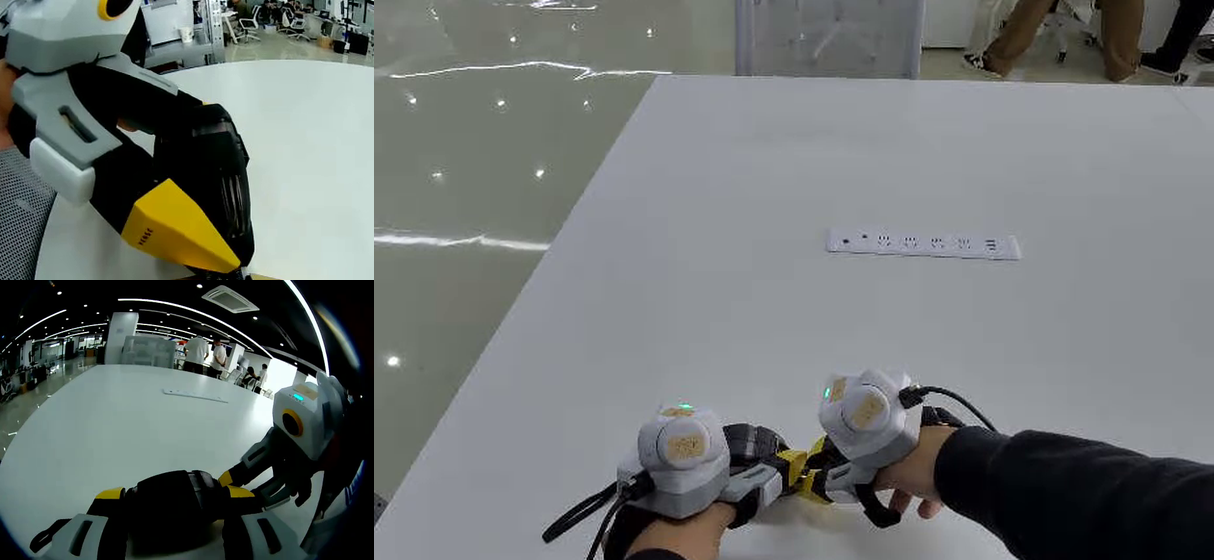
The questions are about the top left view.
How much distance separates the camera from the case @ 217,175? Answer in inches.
3.4 in
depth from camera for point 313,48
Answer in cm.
325.4 cm
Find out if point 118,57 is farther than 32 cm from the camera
no
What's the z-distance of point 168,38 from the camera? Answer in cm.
103.5 cm
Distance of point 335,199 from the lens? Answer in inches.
5.2 in
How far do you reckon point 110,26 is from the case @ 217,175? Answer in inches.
4.3 in
